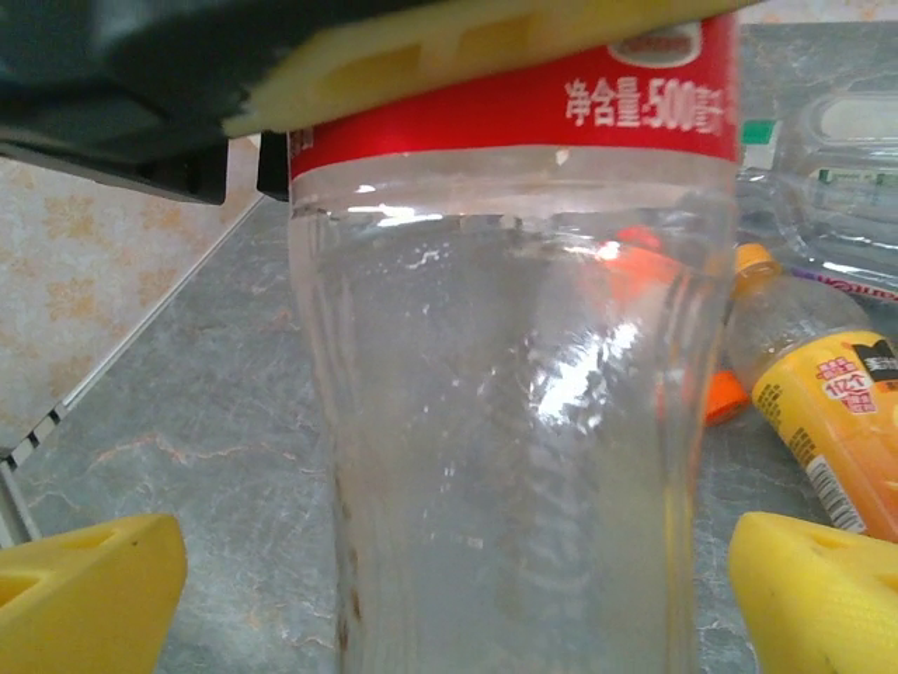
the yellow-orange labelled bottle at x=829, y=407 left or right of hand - Right
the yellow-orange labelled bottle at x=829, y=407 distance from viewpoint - 9.2 in
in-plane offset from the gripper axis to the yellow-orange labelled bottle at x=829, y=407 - Right: 6.3 in and down: 2.3 in
